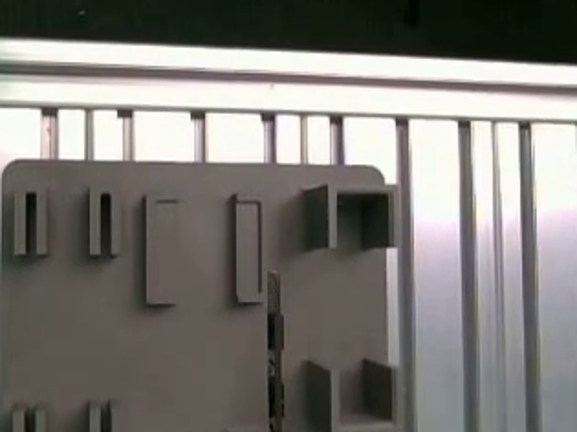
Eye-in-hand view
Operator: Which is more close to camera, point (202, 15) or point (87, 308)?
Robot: Point (87, 308), by the look of it.
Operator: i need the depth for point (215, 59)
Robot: It's about 39.7 centimetres away.
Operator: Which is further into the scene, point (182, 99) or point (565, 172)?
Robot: I think point (565, 172).
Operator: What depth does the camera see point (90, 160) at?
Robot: Its depth is about 37.1 centimetres.
